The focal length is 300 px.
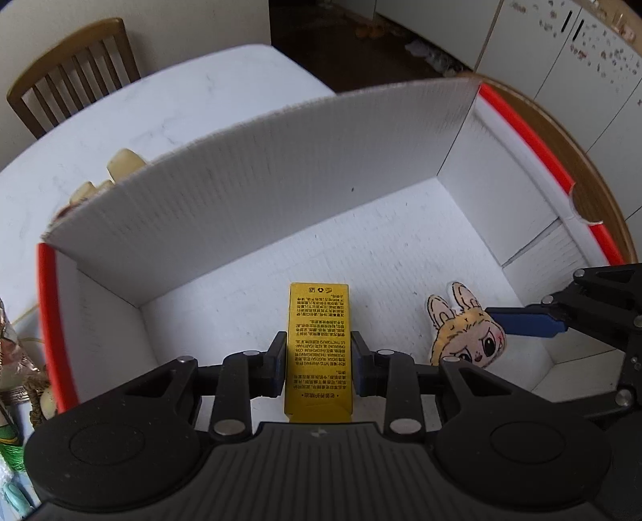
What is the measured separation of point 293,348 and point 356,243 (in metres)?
0.109

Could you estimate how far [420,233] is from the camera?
22.4 cm

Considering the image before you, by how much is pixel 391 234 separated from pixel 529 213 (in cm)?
10.6

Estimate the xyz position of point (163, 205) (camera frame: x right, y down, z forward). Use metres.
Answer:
(-0.076, -0.030, 0.132)

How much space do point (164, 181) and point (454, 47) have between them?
2032 mm

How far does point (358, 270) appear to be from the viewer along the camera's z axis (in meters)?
0.210

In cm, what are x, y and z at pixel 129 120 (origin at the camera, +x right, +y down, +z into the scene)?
(-22.8, -17.7, 27.9)

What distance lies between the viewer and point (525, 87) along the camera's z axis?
109.8 cm

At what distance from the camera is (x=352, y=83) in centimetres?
147.8

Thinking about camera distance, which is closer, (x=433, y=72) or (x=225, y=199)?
(x=225, y=199)

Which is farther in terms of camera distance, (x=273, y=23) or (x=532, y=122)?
(x=273, y=23)

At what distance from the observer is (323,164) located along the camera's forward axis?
0.553ft

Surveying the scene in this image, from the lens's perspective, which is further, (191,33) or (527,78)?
(527,78)

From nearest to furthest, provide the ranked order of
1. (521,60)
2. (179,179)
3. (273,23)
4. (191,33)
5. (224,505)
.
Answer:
(224,505) < (179,179) < (191,33) < (521,60) < (273,23)

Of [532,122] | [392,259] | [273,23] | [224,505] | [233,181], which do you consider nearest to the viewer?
[224,505]

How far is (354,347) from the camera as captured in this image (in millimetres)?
127

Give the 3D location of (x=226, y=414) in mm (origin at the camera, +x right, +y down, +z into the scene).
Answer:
(-22, 36, 65)

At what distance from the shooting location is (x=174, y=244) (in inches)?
6.29

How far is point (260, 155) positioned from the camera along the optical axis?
140mm

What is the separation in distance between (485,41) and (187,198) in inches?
74.30

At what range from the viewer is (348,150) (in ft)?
0.550

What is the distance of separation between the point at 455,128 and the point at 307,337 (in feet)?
0.595

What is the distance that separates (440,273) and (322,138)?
0.132 meters
